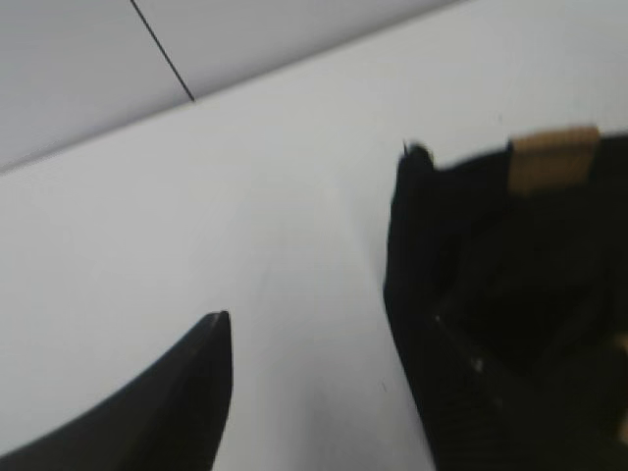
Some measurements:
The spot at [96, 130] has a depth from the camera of 19.5 inches.
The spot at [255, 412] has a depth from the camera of 12.0 inches.
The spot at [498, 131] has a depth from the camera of 14.8 inches.
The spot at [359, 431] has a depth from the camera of 11.3 inches.
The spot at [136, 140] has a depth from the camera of 18.2 inches.
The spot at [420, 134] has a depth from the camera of 15.4 inches.
